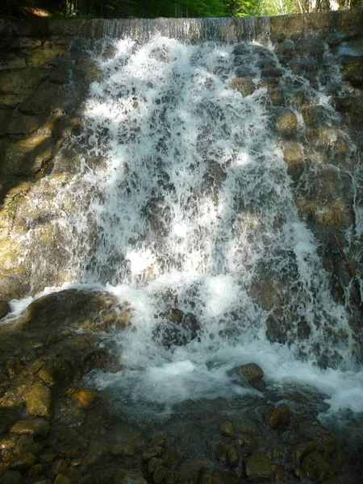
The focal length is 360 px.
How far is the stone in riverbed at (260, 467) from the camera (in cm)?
298.6
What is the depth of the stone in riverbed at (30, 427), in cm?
323.6
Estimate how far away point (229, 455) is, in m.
3.13
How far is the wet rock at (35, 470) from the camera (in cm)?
284.0
